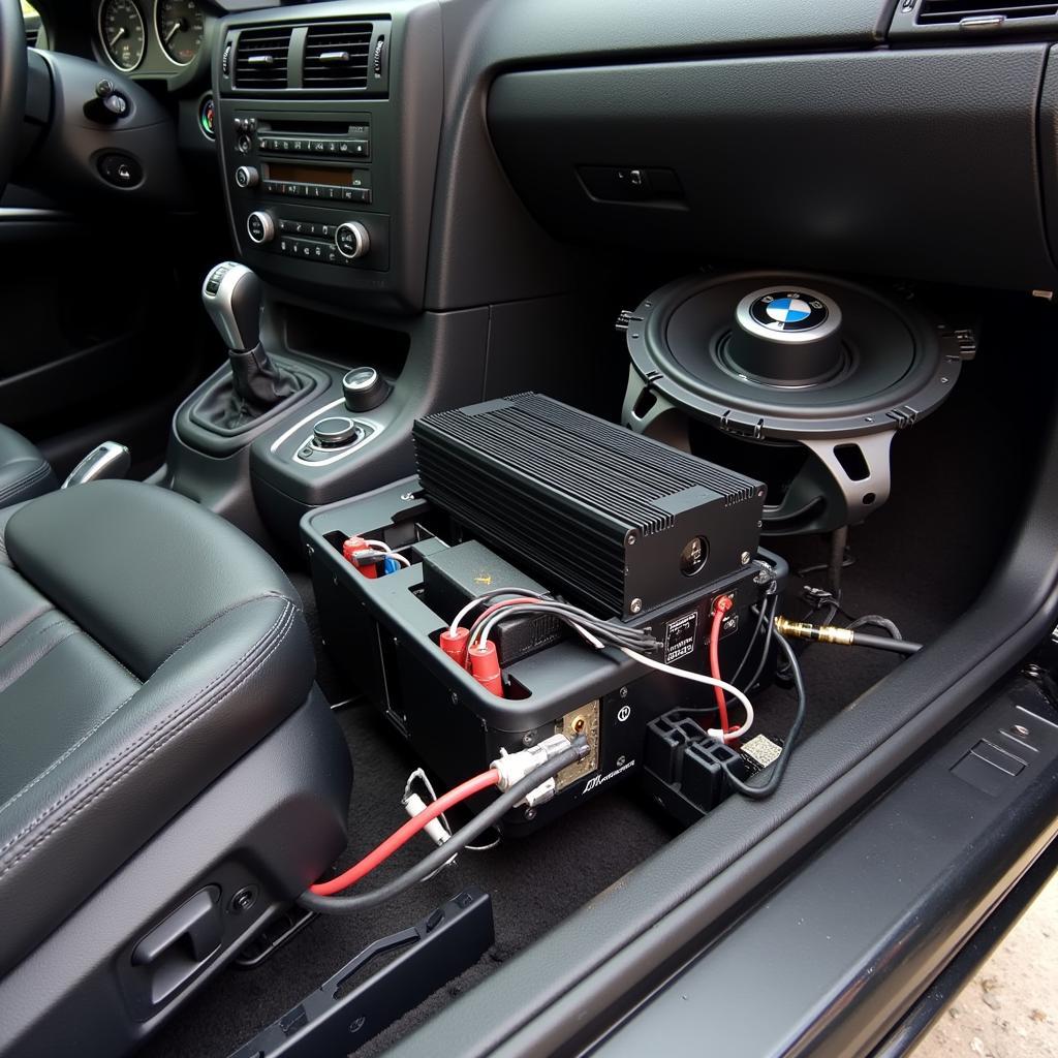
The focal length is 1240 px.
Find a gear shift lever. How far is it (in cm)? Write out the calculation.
Pixel: (245, 344)
Opposite edges: (225, 261), (261, 413)
Size in the image = √((261 − 225)² + (413 − 261)²) = 156 px
Physical size ≈ 16.8 cm
Depth = focal length × physical size ÷ size in the image = 1240 × 16.8 ÷ 156 = 133.5 cm
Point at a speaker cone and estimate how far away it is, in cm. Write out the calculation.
Pixel: (794, 380)
Opposite edges: (628, 345), (933, 408)
Size in the image = √((933 − 628)² + (408 − 345)²) = 311 px
Physical size ≈ 27.7 cm
Depth = focal length × physical size ÷ size in the image = 1240 × 27.7 ÷ 311 = 110.4 cm
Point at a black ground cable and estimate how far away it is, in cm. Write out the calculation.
Pixel: (450, 843)
Opposite edges: (321, 913), (586, 750)
Size in the image = √((586 − 321)² + (913 − 750)²) = 311 px
Physical size ≈ 20.2 cm
Depth = focal length × physical size ÷ size in the image = 1240 × 20.2 ÷ 311 = 80.5 cm
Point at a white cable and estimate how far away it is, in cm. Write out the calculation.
Pixel: (708, 684)
Opposite edges: (622, 647), (752, 724)
Size in the image = √((752 − 622)² + (724 − 647)²) = 151 px
Physical size ≈ 11.0 cm
Depth = focal length × physical size ÷ size in the image = 1240 × 11.0 ÷ 151 = 90.3 cm
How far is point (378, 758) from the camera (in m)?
1.102
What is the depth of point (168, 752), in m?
0.722
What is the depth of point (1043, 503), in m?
1.078
